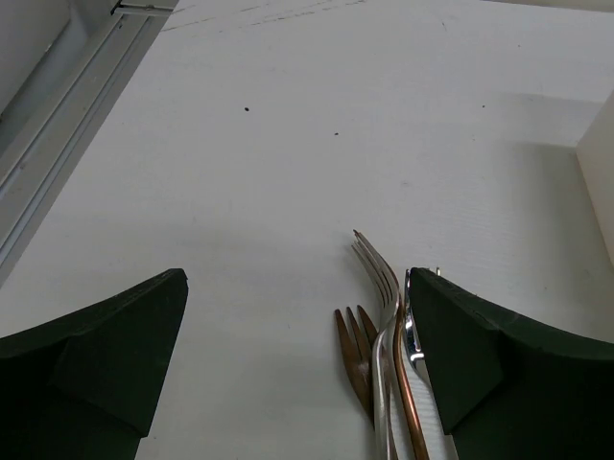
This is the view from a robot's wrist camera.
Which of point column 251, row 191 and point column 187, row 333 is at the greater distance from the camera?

Point column 251, row 191 is more distant.

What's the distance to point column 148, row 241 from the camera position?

Maybe 24.8 cm.

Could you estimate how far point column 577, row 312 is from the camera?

I'd estimate 22.9 cm.

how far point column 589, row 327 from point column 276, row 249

19.8 cm

